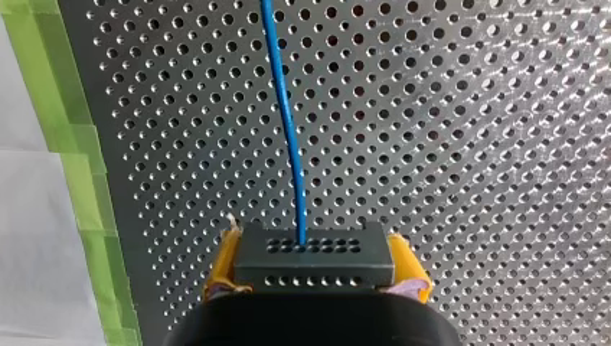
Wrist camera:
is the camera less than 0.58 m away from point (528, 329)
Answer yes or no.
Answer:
Yes.
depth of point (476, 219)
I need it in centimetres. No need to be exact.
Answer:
40 cm.
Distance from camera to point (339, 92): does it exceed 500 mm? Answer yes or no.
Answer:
No.
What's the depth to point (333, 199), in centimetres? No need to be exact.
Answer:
40 cm.
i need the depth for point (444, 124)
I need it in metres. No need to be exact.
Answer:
0.36 m.
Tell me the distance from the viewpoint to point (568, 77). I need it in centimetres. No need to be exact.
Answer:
34 cm.
